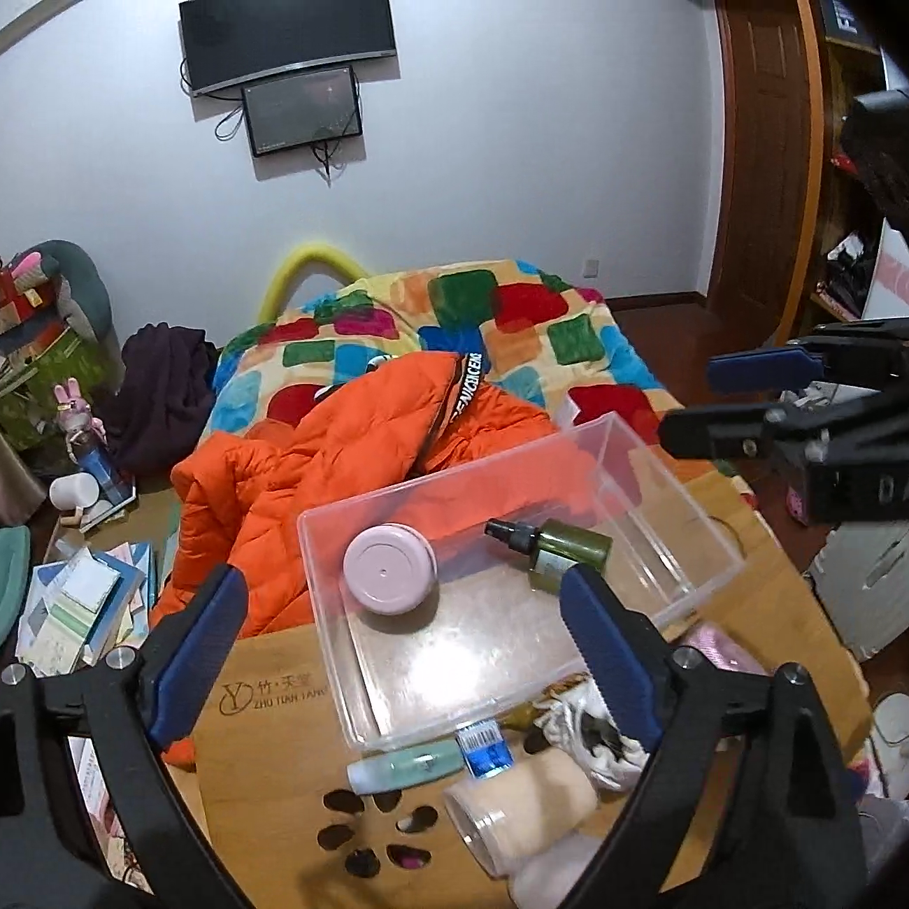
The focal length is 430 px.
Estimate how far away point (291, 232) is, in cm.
145.9
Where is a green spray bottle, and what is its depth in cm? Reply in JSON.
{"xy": [552, 549], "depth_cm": 27.6}
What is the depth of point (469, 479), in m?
0.303
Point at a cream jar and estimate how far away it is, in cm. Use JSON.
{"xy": [516, 803], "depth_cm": 15.1}
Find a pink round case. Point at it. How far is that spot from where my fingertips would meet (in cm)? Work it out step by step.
Where the fingertips would meet: pixel (404, 563), depth ≈ 13.1 cm
Pink round case: pixel (389, 578), depth ≈ 27.2 cm
Ahead = object depth - fingertip depth = 27.2 - 13.1 = 14.1 cm
Right of the fingertips ≈ -1.0 cm
Down from the fingertips ≈ 4.8 cm
Straight-line distance = sqrt(ahead^2 + right^2 + down^2) = sqrt(14.1^2 + (-1.0)^2 + 4.8^2) = 14.9 cm
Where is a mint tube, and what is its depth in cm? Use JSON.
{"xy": [405, 766], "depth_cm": 20.8}
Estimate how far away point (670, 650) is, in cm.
6.8
